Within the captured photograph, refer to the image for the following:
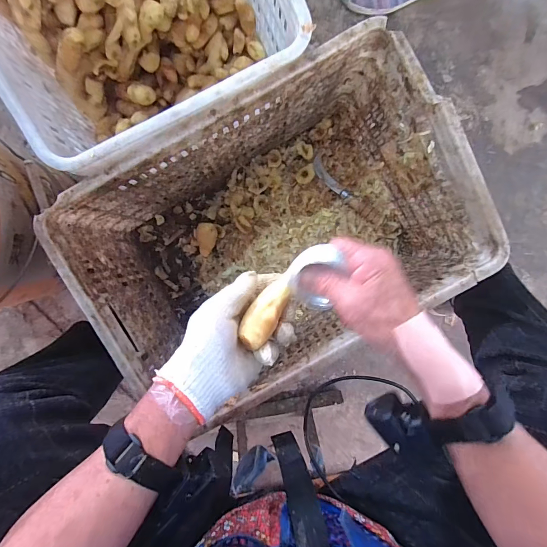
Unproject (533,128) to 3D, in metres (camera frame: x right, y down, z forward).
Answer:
(0.545, -0.304, 0.699)

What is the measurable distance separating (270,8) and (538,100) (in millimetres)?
607

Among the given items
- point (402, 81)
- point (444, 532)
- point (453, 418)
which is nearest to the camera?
point (453, 418)

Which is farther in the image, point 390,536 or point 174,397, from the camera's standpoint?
point 390,536

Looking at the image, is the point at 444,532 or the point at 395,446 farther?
the point at 444,532

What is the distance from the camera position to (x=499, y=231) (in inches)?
16.80

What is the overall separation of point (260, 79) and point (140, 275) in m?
0.387

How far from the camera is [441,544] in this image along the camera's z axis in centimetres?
32.6

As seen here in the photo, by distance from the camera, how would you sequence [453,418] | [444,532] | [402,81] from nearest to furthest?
[453,418], [444,532], [402,81]

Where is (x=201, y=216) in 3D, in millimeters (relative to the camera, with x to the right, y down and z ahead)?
(-146, -114, 671)

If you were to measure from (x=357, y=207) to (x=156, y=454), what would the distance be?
520 mm

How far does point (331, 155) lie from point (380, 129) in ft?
0.417

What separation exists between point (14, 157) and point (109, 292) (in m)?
0.245

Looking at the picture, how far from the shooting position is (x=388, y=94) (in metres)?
0.473

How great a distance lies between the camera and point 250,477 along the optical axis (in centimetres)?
56.0

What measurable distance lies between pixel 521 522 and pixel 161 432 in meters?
0.285

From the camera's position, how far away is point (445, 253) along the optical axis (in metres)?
0.546

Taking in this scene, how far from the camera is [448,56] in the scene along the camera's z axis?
2.219ft

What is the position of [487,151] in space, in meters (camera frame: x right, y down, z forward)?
(0.436, -0.248, 0.677)

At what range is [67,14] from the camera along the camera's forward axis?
49.0cm

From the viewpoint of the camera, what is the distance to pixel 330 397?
69.9cm

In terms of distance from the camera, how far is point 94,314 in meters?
0.423
